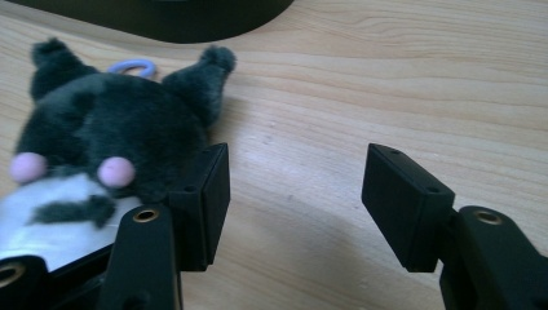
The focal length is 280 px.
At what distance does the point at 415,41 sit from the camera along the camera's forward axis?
0.174 meters

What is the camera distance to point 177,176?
0.106 metres

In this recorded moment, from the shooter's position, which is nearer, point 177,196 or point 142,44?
point 177,196

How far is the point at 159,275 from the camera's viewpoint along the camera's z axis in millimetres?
51

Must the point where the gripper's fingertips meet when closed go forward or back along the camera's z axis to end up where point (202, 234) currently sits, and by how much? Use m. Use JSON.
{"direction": "back", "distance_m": 0.041}

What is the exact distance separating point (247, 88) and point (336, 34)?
71 millimetres

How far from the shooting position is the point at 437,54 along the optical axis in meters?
0.168

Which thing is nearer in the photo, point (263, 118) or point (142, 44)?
point (263, 118)

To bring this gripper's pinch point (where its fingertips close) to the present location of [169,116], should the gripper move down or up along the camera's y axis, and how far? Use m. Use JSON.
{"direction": "up", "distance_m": 0.022}

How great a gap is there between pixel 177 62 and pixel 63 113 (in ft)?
0.293

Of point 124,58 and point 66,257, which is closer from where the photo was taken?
point 66,257

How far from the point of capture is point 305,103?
0.156 meters

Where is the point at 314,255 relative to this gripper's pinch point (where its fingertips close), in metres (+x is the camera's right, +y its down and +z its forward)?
(0.008, 0.036, 0.006)

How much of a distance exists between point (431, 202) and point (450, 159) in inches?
3.23

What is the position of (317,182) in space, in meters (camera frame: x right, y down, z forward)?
(0.021, 0.013, 0.134)

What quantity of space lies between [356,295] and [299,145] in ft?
0.235

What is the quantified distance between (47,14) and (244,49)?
0.520 feet

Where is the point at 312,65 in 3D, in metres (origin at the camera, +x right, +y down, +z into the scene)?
(0.023, -0.054, 0.170)

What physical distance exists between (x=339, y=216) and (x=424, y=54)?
116 millimetres

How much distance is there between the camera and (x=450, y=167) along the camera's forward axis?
0.134 meters

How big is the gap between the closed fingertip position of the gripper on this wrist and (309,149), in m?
0.033

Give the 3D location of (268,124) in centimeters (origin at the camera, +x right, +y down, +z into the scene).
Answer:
(-0.3, -1.6, 15.1)

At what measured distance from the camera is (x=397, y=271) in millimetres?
113

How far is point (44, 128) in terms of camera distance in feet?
0.322

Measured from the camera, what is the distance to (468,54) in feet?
0.548

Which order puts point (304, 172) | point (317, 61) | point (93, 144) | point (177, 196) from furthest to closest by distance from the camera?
point (317, 61) > point (304, 172) > point (93, 144) > point (177, 196)

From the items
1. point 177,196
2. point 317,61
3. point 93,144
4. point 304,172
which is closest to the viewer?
point 177,196
